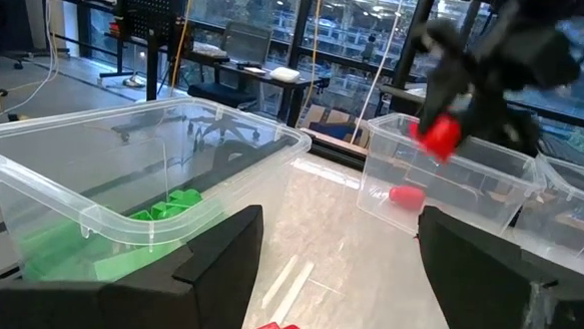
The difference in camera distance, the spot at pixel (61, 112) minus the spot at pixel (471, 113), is 2.24 m.
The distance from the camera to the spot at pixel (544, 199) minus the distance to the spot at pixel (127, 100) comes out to -2.67 m.
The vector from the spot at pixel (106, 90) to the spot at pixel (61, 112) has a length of 0.79 m.
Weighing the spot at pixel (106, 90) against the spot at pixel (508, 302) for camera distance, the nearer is the spot at pixel (508, 302).
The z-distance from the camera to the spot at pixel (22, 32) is 3.37 m.
